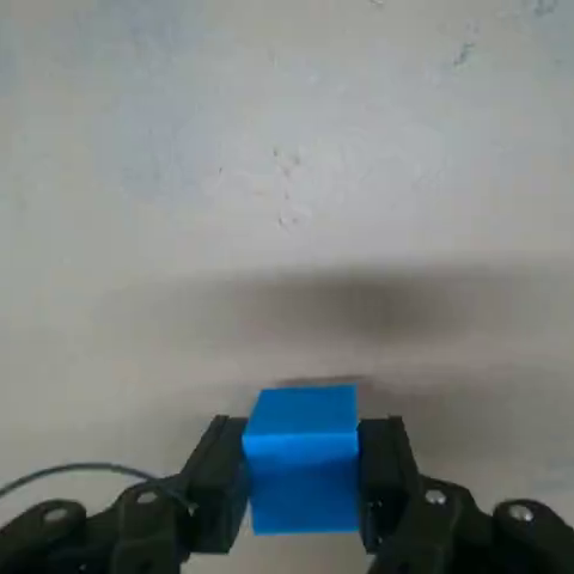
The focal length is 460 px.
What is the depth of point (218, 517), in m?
0.105
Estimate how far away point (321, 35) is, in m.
0.177
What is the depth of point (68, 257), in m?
0.191
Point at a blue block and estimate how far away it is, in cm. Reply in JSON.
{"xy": [301, 437], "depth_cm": 12.4}
